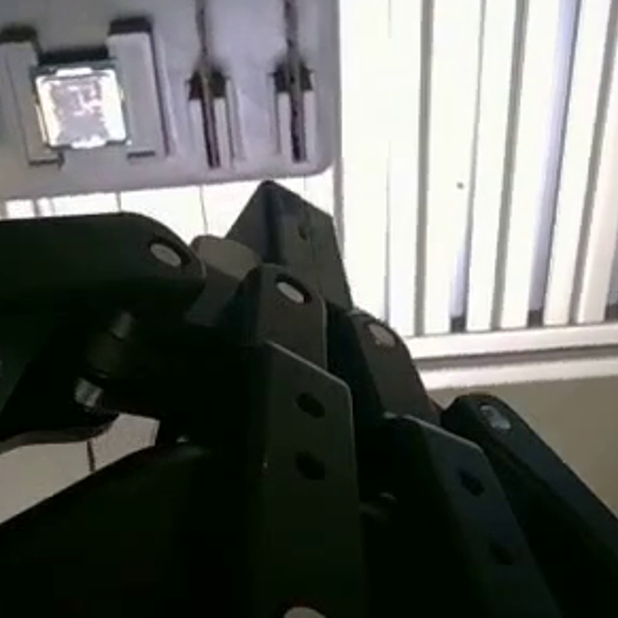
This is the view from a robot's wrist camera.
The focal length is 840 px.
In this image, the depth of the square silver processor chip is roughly 34.5 centimetres.
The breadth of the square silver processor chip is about 3.6 centimetres.
